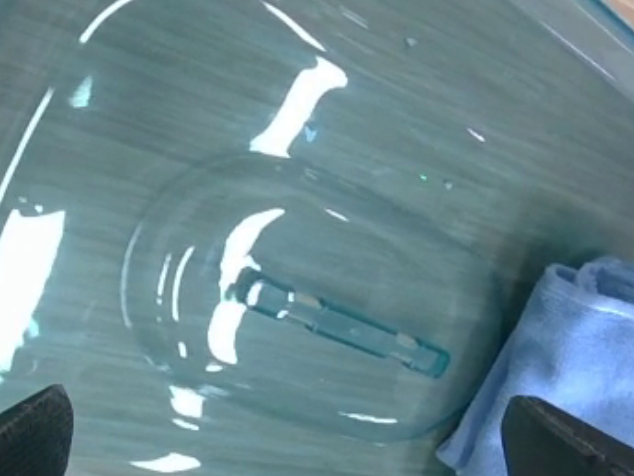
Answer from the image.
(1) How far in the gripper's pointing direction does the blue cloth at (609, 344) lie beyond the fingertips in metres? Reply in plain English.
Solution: Approx. 0.095 meters.
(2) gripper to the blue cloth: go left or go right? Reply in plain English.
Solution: Hmm, right.
